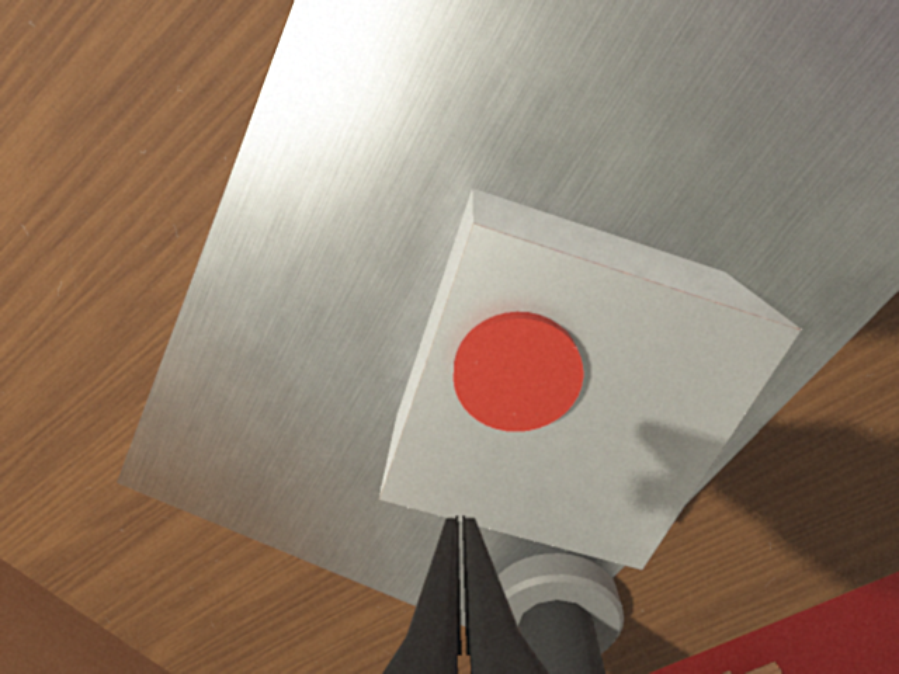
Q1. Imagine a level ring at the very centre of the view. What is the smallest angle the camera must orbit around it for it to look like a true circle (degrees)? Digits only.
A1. 25

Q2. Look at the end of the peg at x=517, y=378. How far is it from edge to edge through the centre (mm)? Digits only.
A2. 52

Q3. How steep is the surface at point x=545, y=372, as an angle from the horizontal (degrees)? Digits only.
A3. 0

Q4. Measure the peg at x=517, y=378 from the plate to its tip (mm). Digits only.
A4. 7

